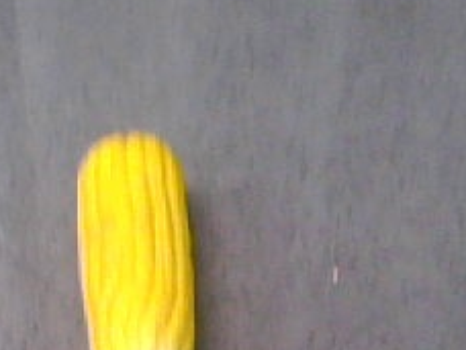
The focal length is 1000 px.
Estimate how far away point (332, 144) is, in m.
0.552
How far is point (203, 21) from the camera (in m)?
0.659
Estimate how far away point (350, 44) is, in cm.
63.2
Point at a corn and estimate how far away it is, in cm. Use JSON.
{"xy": [133, 232], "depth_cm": 42.8}
